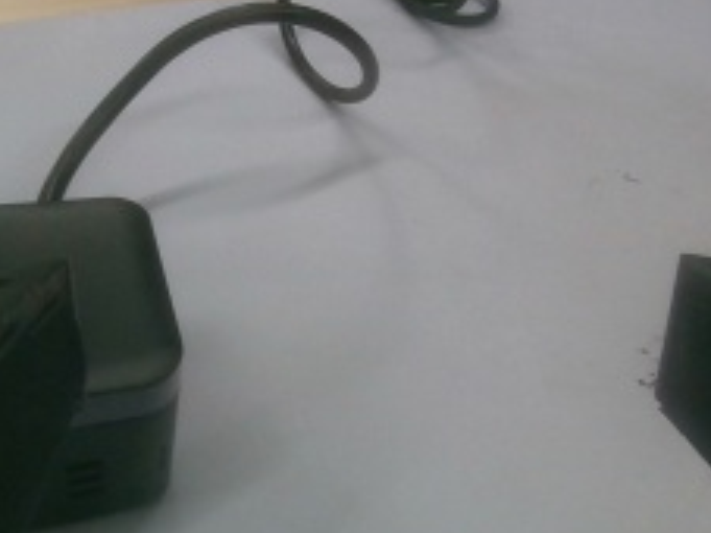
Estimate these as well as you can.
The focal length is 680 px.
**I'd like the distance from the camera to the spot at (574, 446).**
approximately 22.6 cm

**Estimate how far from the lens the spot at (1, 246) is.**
approximately 15.3 cm

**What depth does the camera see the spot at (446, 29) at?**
approximately 42.2 cm

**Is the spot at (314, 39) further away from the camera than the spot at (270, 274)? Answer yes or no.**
yes

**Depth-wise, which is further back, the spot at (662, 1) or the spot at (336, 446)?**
the spot at (662, 1)

